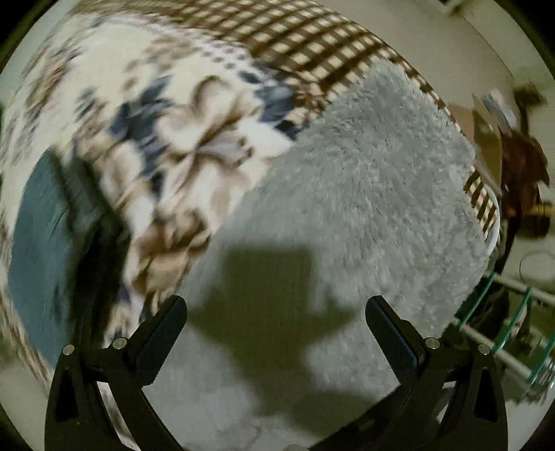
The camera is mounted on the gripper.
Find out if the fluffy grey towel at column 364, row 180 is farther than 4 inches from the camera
Yes.

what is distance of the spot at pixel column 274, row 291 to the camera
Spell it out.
Eight inches.

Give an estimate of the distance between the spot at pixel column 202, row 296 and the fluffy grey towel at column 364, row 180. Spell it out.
Eight inches.

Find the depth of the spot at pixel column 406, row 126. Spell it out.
Eight inches.

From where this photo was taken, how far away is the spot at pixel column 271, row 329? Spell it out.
Eight inches.

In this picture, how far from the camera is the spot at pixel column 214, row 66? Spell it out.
Seven inches.

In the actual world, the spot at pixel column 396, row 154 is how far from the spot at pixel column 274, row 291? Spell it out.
Eight inches.

